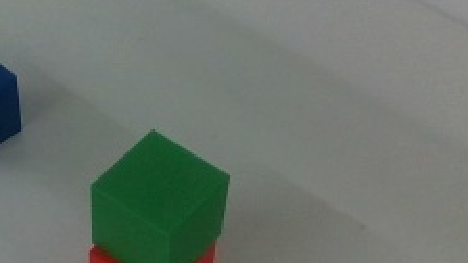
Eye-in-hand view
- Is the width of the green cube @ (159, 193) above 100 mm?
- nope
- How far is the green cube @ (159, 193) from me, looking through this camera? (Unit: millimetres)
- approximately 463 mm
